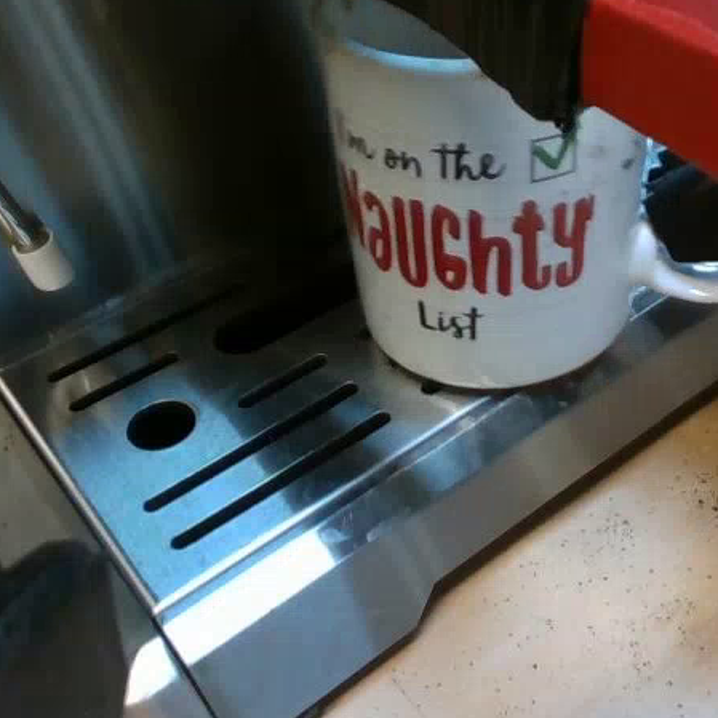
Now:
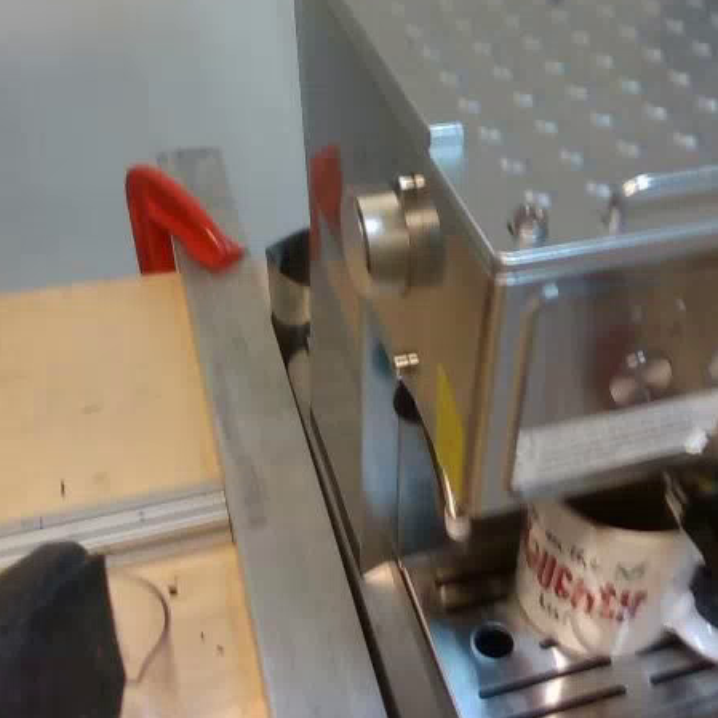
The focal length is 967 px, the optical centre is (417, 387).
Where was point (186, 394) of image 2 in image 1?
out of view
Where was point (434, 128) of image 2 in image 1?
out of view
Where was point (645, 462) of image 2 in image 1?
out of view
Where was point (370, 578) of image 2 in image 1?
out of view
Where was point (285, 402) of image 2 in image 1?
out of view
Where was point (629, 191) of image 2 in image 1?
out of view
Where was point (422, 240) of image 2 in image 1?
out of view
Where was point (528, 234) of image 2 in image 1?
out of view
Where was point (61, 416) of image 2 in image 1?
out of view
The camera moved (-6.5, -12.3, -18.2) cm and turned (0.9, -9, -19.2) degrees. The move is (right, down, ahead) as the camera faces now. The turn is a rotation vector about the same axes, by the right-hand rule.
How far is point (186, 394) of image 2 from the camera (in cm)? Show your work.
Same point in image 1: out of view, so can't triangulate
Estimated depth ≈ 64.4 cm
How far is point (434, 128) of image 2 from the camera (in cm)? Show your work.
Same point in image 1: out of view, so can't triangulate
Estimated depth ≈ 27.0 cm
